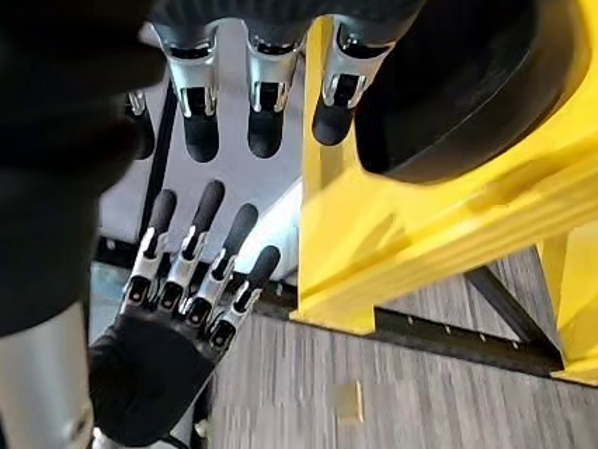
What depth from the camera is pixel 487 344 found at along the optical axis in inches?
22.19

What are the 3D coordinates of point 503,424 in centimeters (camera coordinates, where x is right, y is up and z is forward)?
(38.8, -38.6, 91.6)

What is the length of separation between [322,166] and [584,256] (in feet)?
1.312

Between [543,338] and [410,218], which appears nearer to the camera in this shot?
[410,218]

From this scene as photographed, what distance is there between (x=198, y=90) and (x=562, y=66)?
18.3 centimetres

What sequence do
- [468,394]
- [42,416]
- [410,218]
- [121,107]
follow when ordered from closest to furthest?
[121,107] → [42,416] → [410,218] → [468,394]

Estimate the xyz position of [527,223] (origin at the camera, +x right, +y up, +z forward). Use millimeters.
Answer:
(123, 0, 262)

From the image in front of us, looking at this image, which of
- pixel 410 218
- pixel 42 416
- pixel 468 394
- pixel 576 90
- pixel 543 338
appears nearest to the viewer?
pixel 42 416

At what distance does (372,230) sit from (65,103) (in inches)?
12.20

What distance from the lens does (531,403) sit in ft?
2.894

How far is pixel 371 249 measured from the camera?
0.342m

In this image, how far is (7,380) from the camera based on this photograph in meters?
0.073

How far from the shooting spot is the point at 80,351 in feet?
0.272

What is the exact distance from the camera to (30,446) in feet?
0.310

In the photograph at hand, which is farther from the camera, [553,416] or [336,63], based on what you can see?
[553,416]

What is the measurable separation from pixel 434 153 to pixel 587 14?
0.312ft

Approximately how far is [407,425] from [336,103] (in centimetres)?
113.2

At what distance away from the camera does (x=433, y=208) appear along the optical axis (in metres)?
0.305

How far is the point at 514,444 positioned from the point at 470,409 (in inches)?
4.40

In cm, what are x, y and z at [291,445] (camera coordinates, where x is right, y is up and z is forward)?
(-2.9, -74.5, 150.3)

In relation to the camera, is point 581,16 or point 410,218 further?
point 410,218

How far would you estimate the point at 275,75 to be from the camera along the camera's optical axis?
0.146m

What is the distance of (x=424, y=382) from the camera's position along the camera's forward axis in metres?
1.121
